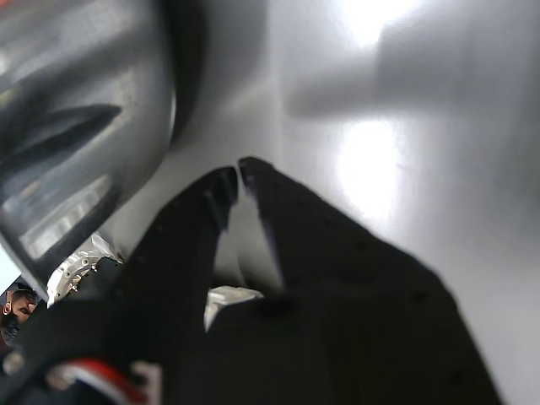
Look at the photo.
please estimate depth for the spot at (420, 71)
In mm, please. No need to be exact. Roughly 91 mm.
please estimate depth for the spot at (499, 44)
In mm, please. No need to be exact. Roughly 70 mm.
please estimate depth for the spot at (437, 121)
In mm, please. No need to be exact. Roughly 98 mm.
please estimate depth for the spot at (324, 40)
In mm, please. No need to be exact. Roughly 103 mm.
please estimate depth for the spot at (345, 43)
In mm, please. No need to be exact. Roughly 100 mm.
